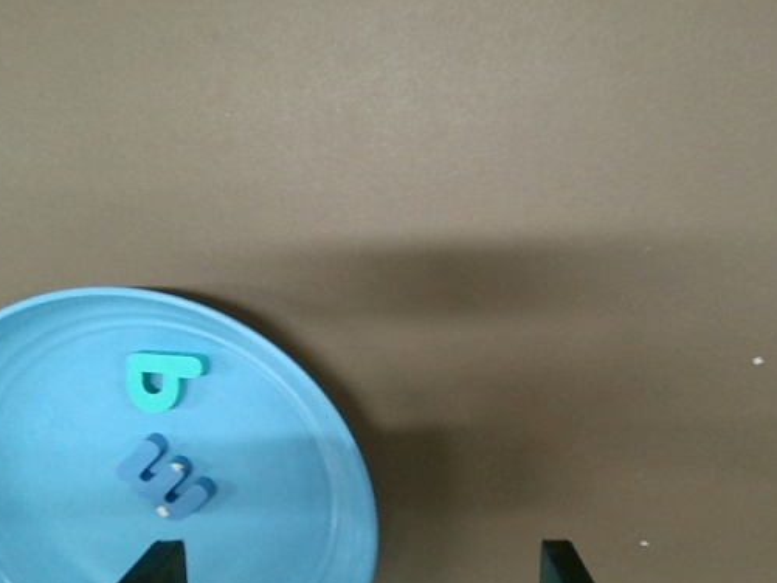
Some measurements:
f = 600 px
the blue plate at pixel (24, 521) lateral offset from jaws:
left by 16 centimeters
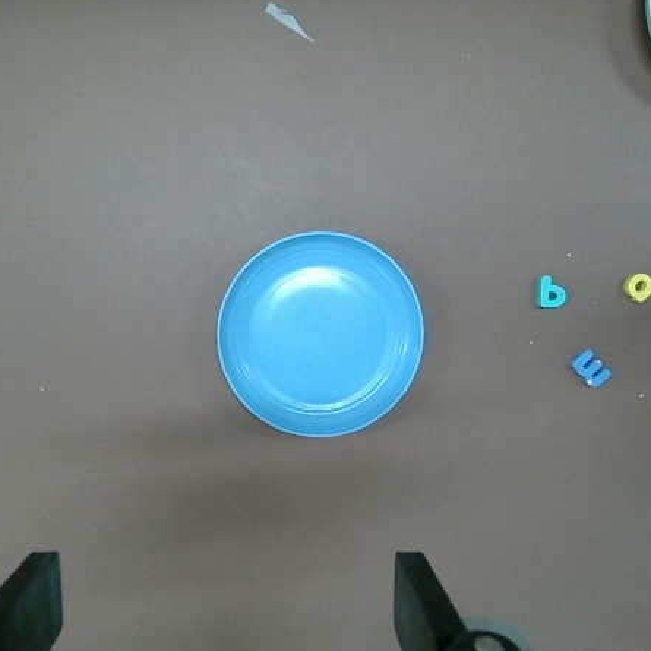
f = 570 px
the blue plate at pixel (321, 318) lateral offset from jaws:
right by 6 centimeters
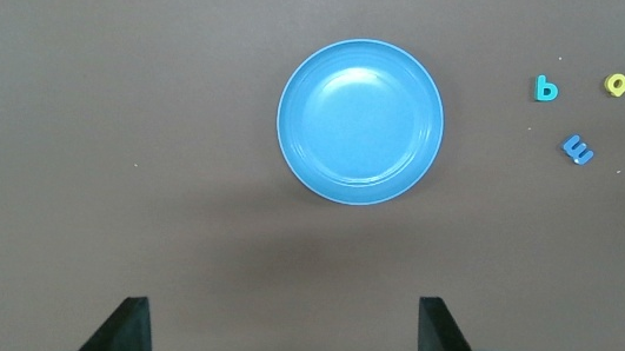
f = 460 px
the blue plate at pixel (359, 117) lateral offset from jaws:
right by 6 centimeters
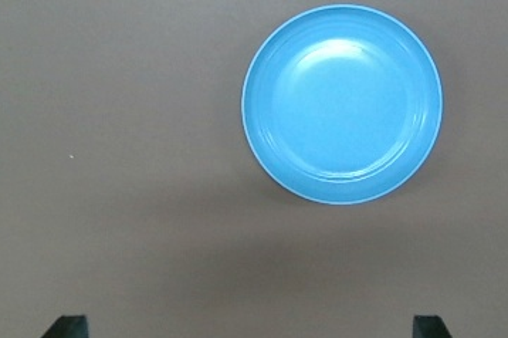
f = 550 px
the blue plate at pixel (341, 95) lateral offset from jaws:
right by 6 centimeters
